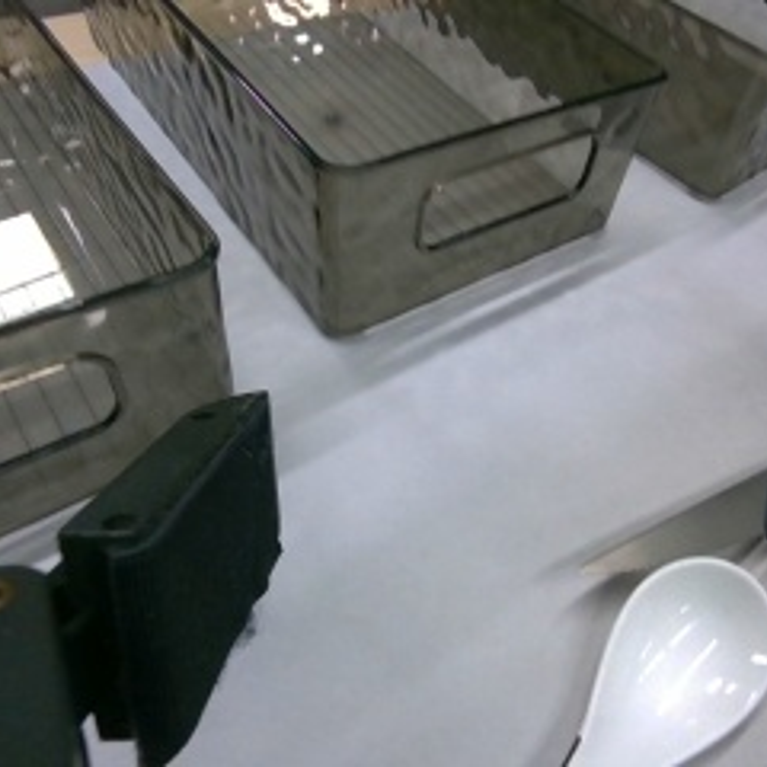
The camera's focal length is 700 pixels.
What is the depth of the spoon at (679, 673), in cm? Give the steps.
Real size ≈ 4.8 cm
Endpoints: (604, 648), (758, 699)
Size in the image = sqrt((758 - 604)^2 + (699 - 648)^2) = 162 px
Distance from the camera = focal length * real size / size in the image = 700 * 4.8 / 162 = 20.7 cm
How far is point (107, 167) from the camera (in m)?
0.236
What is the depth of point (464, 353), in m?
0.267
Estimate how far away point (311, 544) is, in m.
0.210
